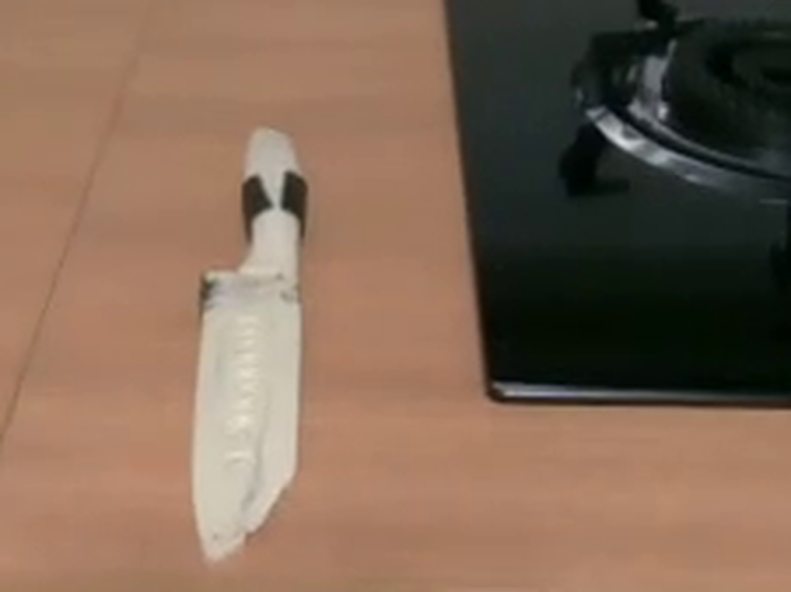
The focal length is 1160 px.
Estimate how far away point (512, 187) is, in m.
0.558
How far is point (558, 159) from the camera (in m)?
0.571
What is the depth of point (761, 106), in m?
0.567
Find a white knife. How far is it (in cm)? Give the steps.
Pixel: (253, 341)
Edges: (202, 342), (300, 348)
Size in the image = sqrt((300 - 202)^2 + (348 - 342)^2) = 98 px
Physical size: about 4.0 cm
Depth = focal length * physical size / size in the image = 1160 * 4.0 / 98 = 47.3 cm
